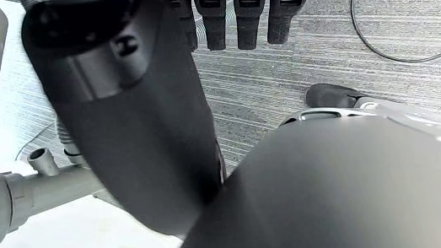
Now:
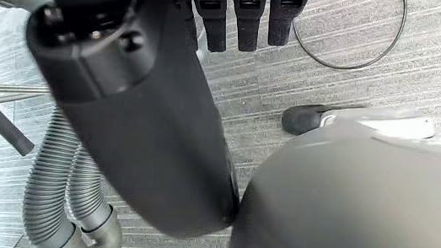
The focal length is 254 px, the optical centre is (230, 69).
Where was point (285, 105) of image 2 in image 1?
[315, 79]
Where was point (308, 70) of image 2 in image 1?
[351, 50]
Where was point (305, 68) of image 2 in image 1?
[349, 48]
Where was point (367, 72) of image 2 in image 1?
[414, 68]
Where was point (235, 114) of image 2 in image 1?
[262, 75]
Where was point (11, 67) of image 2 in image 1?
out of view
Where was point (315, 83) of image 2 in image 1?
[354, 66]
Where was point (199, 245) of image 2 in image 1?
hidden
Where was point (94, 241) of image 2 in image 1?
hidden
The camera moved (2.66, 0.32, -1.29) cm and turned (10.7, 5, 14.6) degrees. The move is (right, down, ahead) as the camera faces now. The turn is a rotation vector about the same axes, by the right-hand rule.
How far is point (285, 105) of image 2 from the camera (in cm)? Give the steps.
Same point in image 1: (315, 79)
Lens distortion: small
With the camera's turn undone = (315, 79) rotated by (-10.7, -5, -14.6) degrees = (298, 107)
Parallax in x = 298 - 285 = 13 px
Pixels from centre = 298 - 230 = 68 px
Depth = (focal length * move right - pixels from centre * move ahead) / parallax = (254 * 2.66 - 68 * (-1.29)) / 13 = (675.64 - (-87.72)) / 13 = 763.36 / 13 = 58.7 cm
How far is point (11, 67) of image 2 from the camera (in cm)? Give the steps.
Same point in image 1: out of view, so can't triangulate
Depth by eye ≈ 92.2 cm
